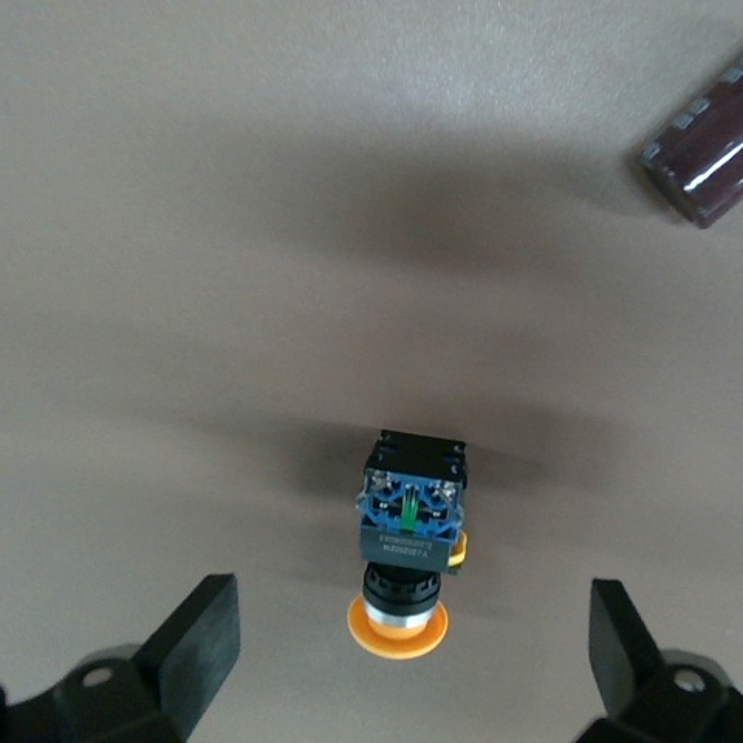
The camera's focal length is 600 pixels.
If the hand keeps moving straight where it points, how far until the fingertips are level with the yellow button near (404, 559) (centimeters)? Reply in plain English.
The approach-axis offset between the TCP and the yellow button near (404, 559) is 4.7 centimeters.

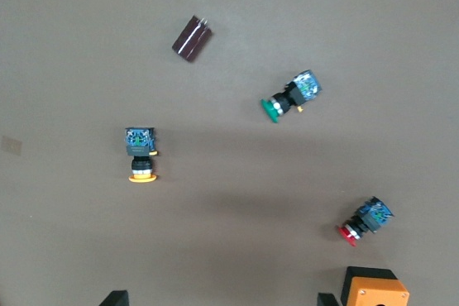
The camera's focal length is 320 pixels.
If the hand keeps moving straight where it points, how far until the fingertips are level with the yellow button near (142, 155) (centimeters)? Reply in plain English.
The approach-axis offset between the TCP and the yellow button near (142, 155) is 30.1 centimeters.

